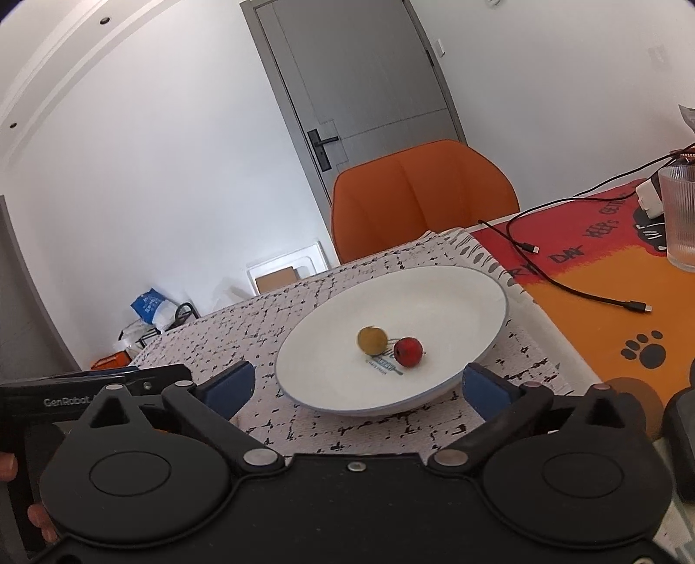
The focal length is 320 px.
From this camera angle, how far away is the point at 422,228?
0.807 m

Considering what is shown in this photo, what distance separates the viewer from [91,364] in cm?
204.2

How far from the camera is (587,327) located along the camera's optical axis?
0.223m

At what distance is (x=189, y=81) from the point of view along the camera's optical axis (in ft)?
4.616

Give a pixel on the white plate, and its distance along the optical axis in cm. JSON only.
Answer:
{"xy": [456, 286], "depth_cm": 30.5}

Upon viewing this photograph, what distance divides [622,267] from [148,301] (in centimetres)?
217.5

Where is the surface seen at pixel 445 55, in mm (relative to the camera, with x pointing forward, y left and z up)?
(1267, -443, 1154)

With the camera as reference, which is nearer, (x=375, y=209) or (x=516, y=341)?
(x=516, y=341)

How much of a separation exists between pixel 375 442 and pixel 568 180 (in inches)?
39.90

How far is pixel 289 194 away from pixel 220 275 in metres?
0.651

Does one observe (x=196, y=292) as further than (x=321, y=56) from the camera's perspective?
Yes

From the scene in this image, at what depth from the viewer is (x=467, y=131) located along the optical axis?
4.929ft

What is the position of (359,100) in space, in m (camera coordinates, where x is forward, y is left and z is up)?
(1.502, -0.016, 0.977)

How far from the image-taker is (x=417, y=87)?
4.839 feet

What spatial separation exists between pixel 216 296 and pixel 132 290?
0.687m

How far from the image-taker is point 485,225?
50.2cm

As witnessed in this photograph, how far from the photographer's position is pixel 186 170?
1610mm

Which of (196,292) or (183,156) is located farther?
(196,292)
